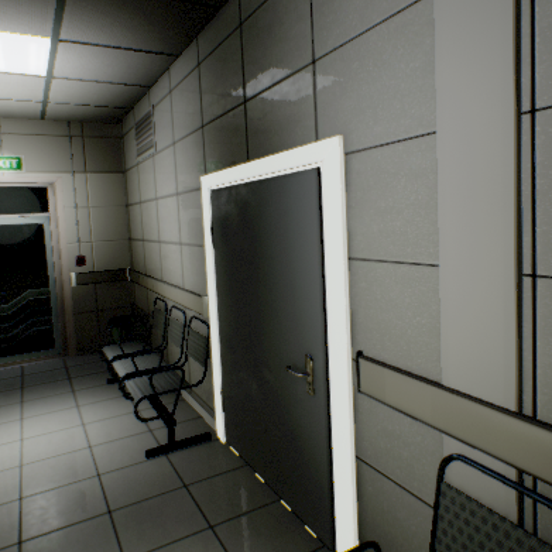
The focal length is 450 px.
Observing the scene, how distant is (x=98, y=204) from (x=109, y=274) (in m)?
1.03

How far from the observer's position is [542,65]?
1251mm

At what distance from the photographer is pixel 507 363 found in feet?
4.72

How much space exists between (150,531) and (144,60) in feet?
12.1

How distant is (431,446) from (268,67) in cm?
216

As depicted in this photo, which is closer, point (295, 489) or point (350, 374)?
point (350, 374)

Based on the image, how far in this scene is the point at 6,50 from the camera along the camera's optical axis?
142 inches

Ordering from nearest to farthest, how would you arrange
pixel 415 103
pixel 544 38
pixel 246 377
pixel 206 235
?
pixel 544 38, pixel 415 103, pixel 246 377, pixel 206 235

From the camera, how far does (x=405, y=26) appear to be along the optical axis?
5.47 ft

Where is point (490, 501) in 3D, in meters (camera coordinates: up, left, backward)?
(-0.76, -0.73, -1.56)

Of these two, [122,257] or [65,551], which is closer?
[65,551]

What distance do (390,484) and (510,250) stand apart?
1.23 metres

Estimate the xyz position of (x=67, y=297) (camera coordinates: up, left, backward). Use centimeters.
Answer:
(-28, 293, -641)

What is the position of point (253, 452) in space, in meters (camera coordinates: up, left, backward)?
(-1.25, 0.16, -3.29)

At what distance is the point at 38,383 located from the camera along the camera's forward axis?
5504 mm

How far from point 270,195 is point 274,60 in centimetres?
77

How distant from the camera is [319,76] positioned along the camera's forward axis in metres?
2.18

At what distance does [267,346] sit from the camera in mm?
2914

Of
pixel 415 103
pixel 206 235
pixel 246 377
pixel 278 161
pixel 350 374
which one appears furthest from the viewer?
pixel 206 235

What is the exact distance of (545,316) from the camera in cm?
134

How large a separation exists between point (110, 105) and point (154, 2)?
2804 millimetres

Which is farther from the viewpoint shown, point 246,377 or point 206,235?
point 206,235

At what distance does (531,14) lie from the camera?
126cm
